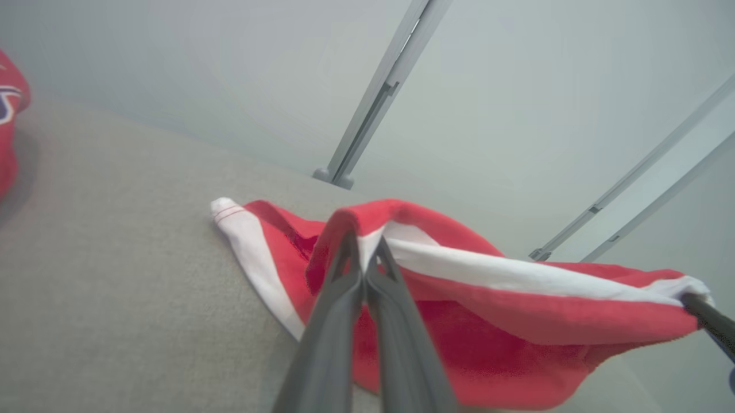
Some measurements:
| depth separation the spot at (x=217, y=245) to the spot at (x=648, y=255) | 76.6cm. |
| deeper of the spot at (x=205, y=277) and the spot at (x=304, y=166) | The spot at (x=304, y=166). |
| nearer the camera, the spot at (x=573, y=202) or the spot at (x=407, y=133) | The spot at (x=407, y=133). |
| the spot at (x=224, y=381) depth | 15.1cm. |
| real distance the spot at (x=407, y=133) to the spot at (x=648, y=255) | 101.1cm. |
